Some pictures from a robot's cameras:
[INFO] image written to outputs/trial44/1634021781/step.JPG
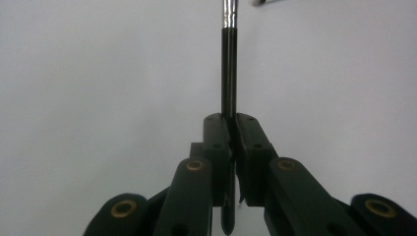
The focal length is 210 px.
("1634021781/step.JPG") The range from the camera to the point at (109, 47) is 6.8 inches.
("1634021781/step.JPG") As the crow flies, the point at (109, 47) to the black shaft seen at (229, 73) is 5.1 inches.
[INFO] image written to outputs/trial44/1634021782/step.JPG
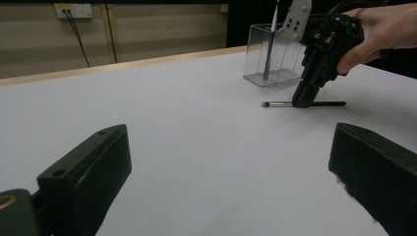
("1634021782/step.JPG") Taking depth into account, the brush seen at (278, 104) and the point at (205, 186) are 7.9 inches apart.
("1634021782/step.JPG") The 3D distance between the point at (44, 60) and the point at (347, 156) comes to 61.1 inches.
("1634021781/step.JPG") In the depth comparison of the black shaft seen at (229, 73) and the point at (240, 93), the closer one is the black shaft seen at (229, 73).
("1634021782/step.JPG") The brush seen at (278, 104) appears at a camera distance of 13.6 inches.
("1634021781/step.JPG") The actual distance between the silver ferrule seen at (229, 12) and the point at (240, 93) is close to 3.6 inches.
